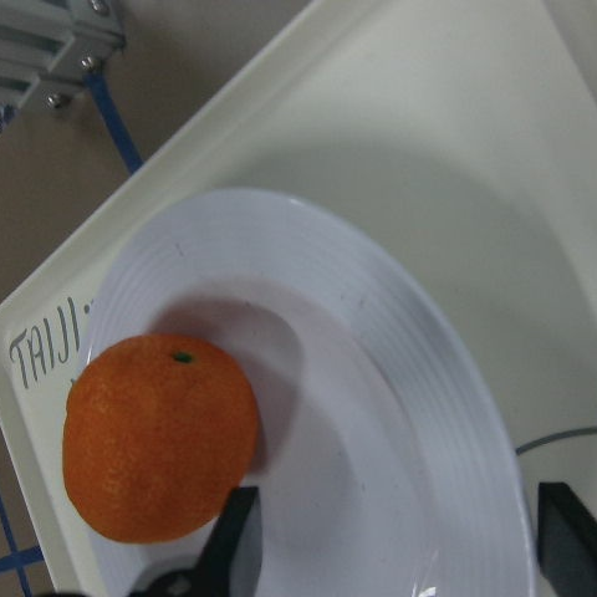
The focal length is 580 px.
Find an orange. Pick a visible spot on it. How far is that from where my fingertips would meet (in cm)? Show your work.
Where the fingertips would meet: at (395, 506), depth ≈ 16.0 cm
Orange: at (161, 428), depth ≈ 19.5 cm
Ahead = object depth − fingertip depth = 19.5 − 16.0 = 3.5 cm
Right of the fingertips ≈ -7.6 cm
Down from the fingertips ≈ -1.4 cm
Total distance = √(ahead² + right² + down²) = √(3.5² + (-7.6)² + (-1.4)²) = 8.5 cm
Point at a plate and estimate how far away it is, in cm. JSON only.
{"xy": [384, 472], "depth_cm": 21.8}
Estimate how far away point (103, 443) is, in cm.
19.0
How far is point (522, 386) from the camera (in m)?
0.188
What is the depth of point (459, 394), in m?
0.173
